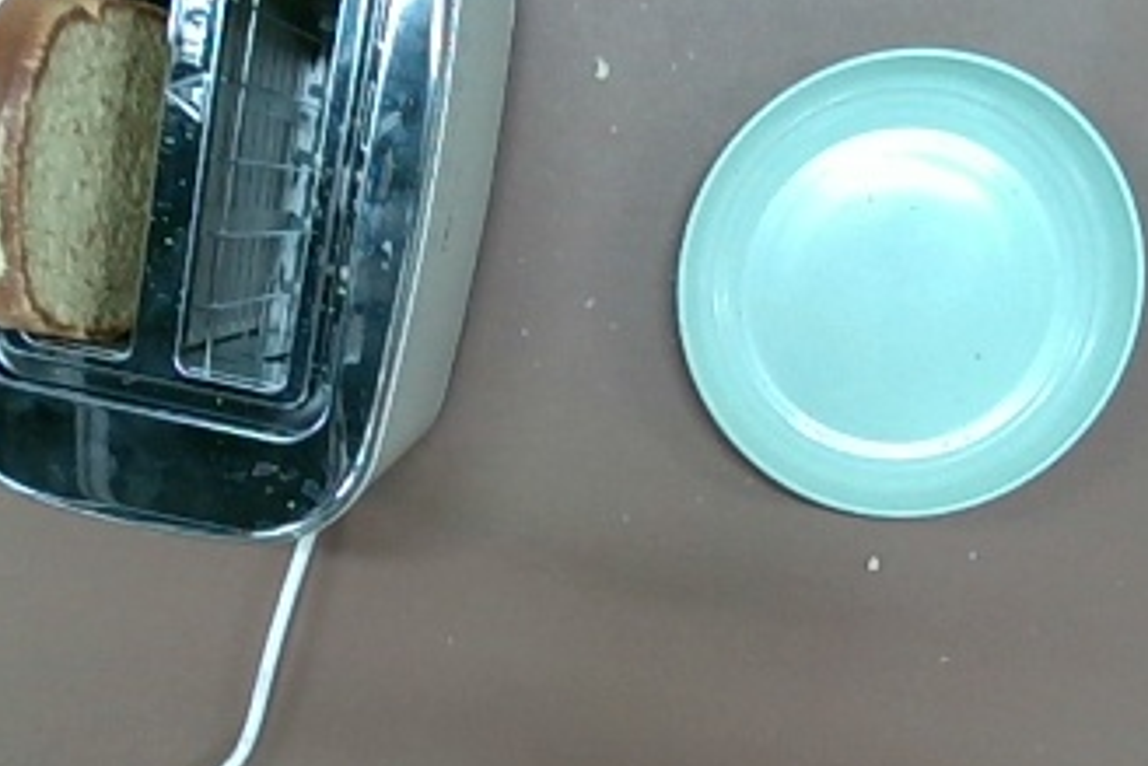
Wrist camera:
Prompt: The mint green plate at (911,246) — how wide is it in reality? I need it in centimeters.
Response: 19.7 centimeters

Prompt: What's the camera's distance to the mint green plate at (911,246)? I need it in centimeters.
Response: 59.3 centimeters

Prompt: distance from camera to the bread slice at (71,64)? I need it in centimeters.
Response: 39.5 centimeters

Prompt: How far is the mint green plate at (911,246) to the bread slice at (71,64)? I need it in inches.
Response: 13.9 inches

